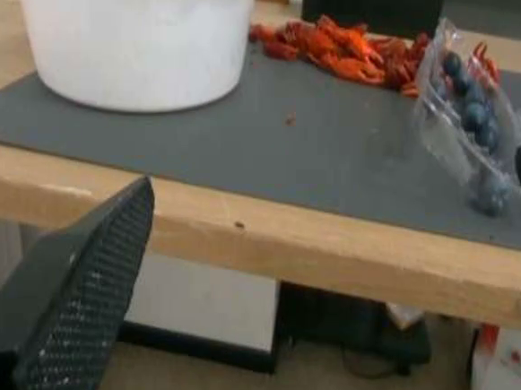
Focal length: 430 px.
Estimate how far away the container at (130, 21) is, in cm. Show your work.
Actual size ≈ 18.5 cm
Opposite edges: (22, 9), (247, 34)
Size in pixels = sqrt((247 - 22)^2 + (34 - 9)^2) = 226 px
Depth = focal length * actual size / size in pixels = 430 * 18.5 / 226 = 35.2 cm
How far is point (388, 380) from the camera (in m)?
1.215
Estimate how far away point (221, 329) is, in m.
1.190
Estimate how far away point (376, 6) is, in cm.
71.6
